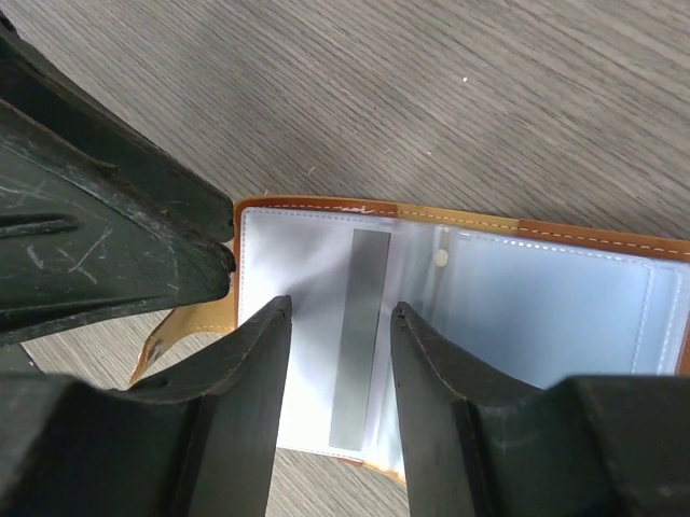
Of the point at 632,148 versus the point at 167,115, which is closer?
the point at 632,148

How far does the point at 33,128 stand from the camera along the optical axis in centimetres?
8.2

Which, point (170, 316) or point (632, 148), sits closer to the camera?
point (632, 148)

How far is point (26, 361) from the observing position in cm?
24.5

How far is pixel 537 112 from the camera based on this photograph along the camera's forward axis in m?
0.129

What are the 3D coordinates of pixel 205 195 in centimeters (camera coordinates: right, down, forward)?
(-4.5, -2.0, 13.4)

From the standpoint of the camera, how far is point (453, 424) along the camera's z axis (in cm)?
6.4

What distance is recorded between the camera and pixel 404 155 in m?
0.146

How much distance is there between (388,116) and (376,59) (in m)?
0.020

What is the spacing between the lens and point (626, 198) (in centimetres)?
12.3

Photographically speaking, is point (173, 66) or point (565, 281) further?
point (173, 66)

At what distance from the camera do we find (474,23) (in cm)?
13.3

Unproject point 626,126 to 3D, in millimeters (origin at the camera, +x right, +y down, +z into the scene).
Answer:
(81, -38, 121)

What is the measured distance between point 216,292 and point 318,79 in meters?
0.092

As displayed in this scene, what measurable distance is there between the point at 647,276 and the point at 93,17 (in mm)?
248

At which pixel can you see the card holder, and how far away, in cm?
(561,291), 13.0 cm

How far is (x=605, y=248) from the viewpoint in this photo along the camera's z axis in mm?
125

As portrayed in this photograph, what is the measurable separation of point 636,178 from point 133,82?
0.202 meters
